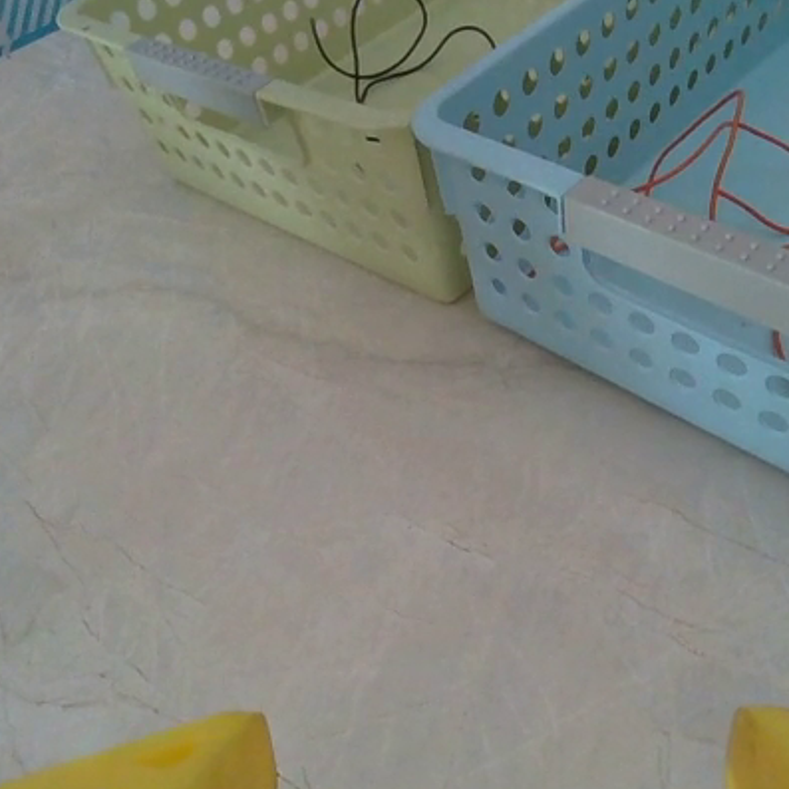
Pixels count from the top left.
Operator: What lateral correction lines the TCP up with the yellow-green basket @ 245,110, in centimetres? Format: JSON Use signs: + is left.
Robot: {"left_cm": 8.5}
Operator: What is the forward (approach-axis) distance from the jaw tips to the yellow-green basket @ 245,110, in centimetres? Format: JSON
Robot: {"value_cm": 22.2}
